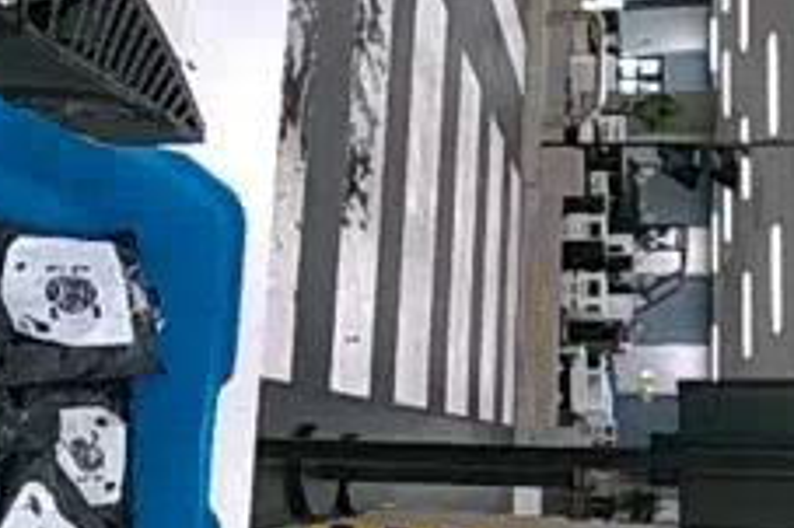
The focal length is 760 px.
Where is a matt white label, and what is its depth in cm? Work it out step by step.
Position in the image: (64, 291)
Edge pixels: (1, 291), (127, 291)
Size in the image = 127 − 1 = 126 px
Physical size ≈ 6.1 cm
Depth = focal length × physical size ÷ size in the image = 760 × 6.1 ÷ 126 = 36.8 cm
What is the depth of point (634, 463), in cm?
159.8
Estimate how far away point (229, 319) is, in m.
0.480
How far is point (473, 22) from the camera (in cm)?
485.2
